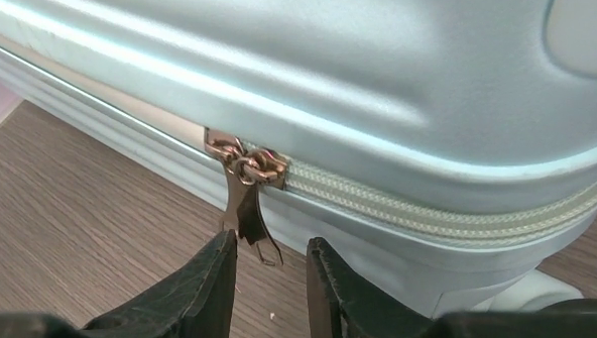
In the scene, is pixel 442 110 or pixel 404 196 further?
pixel 404 196

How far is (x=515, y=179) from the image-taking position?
93 millimetres

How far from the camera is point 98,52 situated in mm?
133

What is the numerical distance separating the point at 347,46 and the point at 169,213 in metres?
0.21

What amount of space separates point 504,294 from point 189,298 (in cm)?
13.0

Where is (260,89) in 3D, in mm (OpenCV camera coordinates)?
(-9, -19, 108)

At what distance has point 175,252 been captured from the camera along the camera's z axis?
257 mm

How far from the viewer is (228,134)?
0.13 meters

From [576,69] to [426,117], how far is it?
25 millimetres

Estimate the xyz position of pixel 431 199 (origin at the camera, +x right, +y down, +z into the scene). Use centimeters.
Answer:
(3.1, 0.7, 10.5)

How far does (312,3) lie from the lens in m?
0.08

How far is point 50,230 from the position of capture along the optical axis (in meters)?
0.28

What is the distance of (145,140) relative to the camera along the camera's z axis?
18.3cm

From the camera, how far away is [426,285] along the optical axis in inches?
5.73

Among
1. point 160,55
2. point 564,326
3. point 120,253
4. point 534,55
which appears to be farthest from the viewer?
point 120,253

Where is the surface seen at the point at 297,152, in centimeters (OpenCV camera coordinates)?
(0.0, -0.4, 11.6)

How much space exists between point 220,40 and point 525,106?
0.07 meters

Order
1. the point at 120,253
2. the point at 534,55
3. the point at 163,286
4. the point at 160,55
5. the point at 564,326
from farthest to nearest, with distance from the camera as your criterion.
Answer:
the point at 120,253, the point at 160,55, the point at 163,286, the point at 534,55, the point at 564,326

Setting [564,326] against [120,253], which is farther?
[120,253]

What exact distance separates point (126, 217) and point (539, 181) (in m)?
0.25

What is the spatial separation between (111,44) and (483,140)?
0.11 metres

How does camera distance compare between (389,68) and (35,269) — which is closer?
(389,68)

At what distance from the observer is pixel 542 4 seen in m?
0.07
